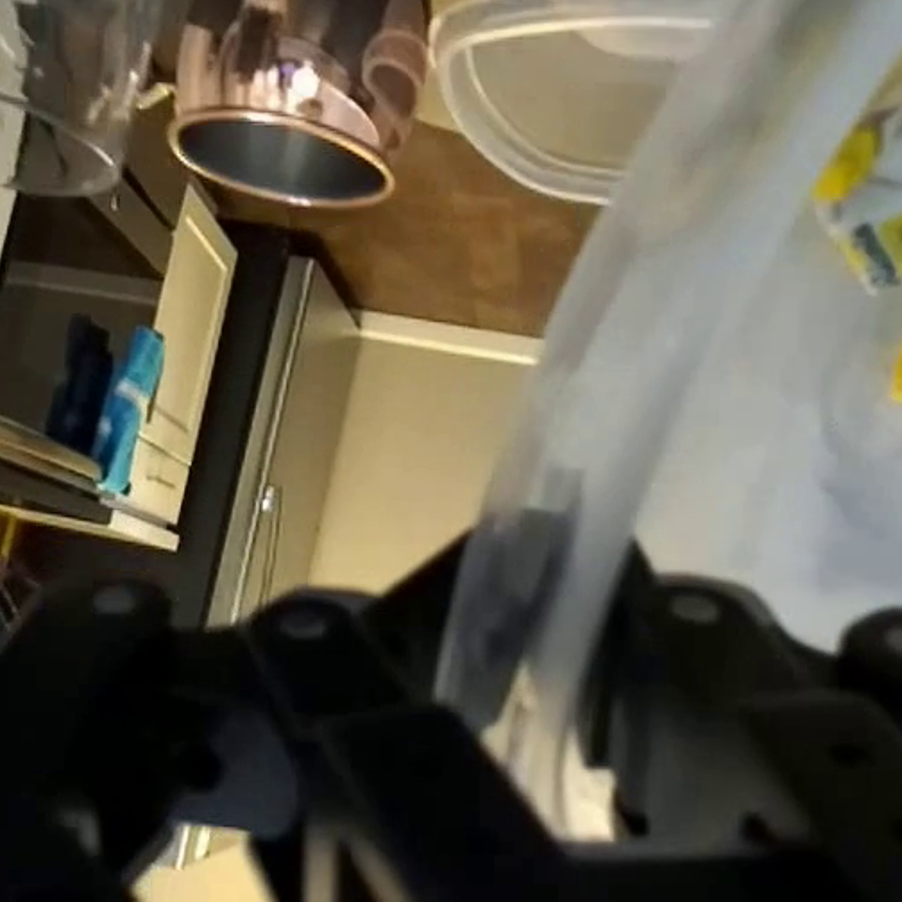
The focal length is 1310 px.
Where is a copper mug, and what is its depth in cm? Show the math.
Location: (305, 34)
Endpoints: (190, 11), (423, 81)
Span in the image = √((423 − 190)² + (81 − 11)²) = 243 px
Physical span ≈ 8.6 cm
Depth = focal length × physical span / span in the image = 1310 × 8.6 / 243 = 46.4 cm
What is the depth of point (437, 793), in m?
0.092
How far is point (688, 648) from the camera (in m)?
0.119
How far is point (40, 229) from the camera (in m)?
2.198
